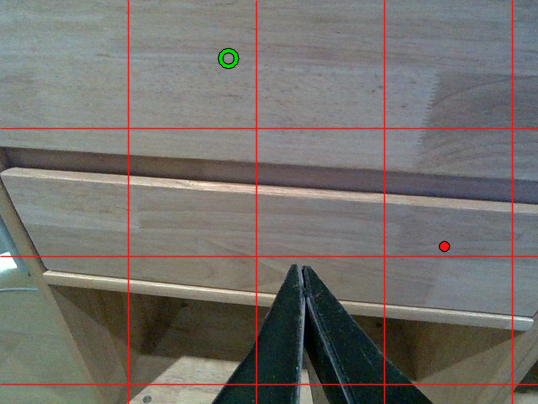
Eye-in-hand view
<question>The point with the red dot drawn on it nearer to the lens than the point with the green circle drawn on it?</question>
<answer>No</answer>
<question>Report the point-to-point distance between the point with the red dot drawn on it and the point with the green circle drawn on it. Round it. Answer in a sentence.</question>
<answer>The vector from the point with the red dot drawn on it to the point with the green circle drawn on it has a length of 25 centimetres.</answer>
